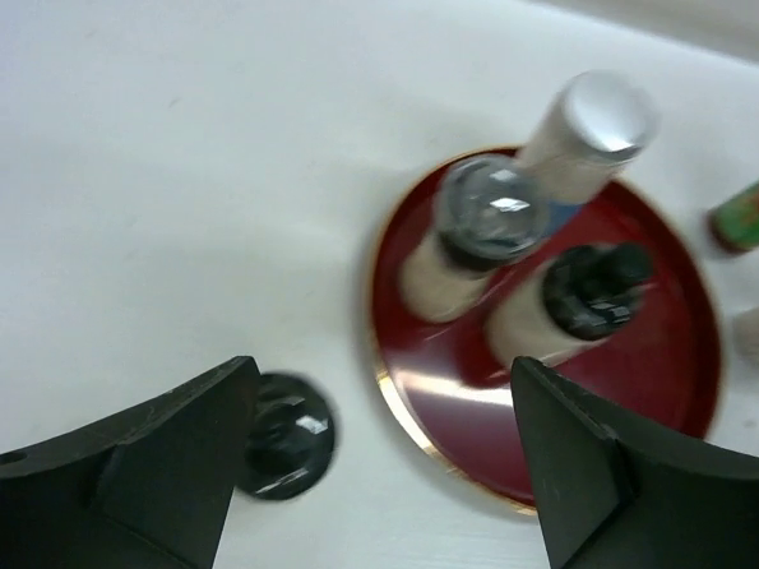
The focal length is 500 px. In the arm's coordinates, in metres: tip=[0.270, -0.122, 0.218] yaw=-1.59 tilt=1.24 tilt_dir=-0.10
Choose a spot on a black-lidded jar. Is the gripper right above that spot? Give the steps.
Black-lidded jar: pixel (287, 434)
Where the gripper would land: (340, 418)
Offset right in the image: about -0.026 m
Offset up in the image: about -0.008 m
Image right, in the arm's axes = (cos(yaw), sin(yaw)) = (cos(-1.59), sin(-1.59)) = (-0.019, -1.000)
Image up, in the arm's axes = (-sin(yaw), cos(yaw)) = (1.000, -0.019)
Move = offset right * image right + offset up * image up = -0.026 * (-0.019, -1.000) + (-0.008) * (1.000, -0.019) = (-0.008, 0.026) m
Goal = tip + move = (0.270, -0.122) + (-0.008, 0.026) = (0.262, -0.096) m
Length of the move = sqrt((-0.008)^2 + 0.026^2) = 0.027 m
Lined up (within 0.02 m)? 0.027 >= 0.02, so no
